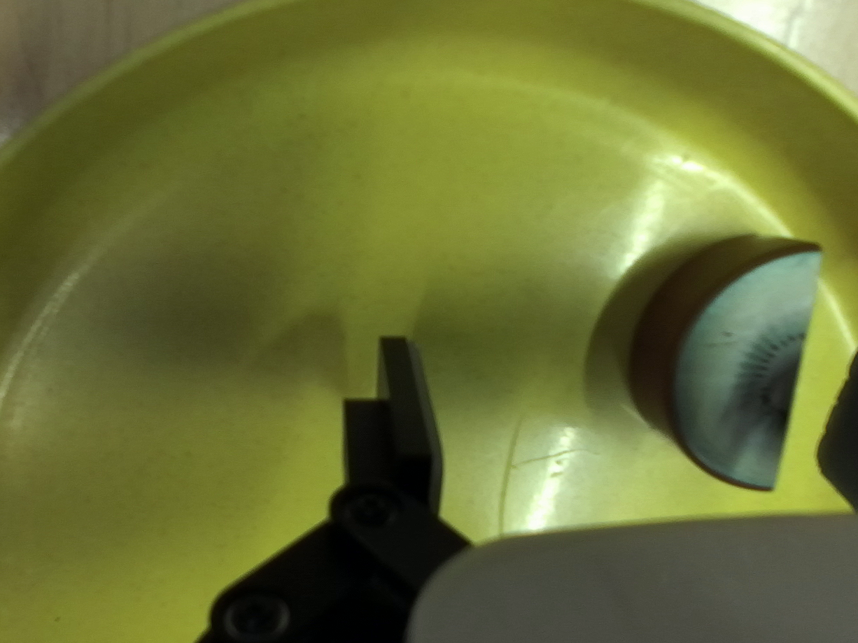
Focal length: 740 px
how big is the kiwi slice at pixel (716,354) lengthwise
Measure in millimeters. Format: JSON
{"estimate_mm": 47}
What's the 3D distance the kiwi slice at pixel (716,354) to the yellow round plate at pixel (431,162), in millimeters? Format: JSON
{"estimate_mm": 68}
